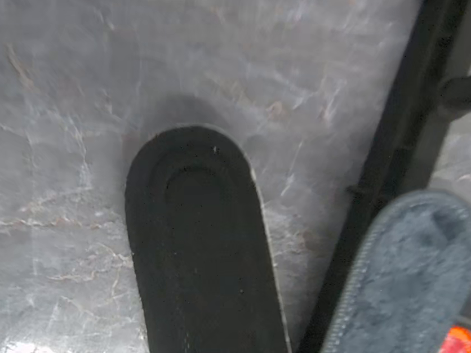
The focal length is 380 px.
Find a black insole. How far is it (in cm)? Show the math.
Pixel: (197, 233)
Edges: (148, 341), (283, 325)
Size in the image = sqrt((283 - 148)^2 + (341 - 325)^2) = 136 px
Real size ≈ 6.7 cm
Distance from the camera = focal length * real size / size in the image = 380 * 6.7 / 136 = 18.7 cm
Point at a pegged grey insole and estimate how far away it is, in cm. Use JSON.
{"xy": [418, 257], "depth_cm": 17.0}
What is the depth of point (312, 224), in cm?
20.6
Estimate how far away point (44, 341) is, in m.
0.191
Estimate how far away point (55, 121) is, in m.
0.183
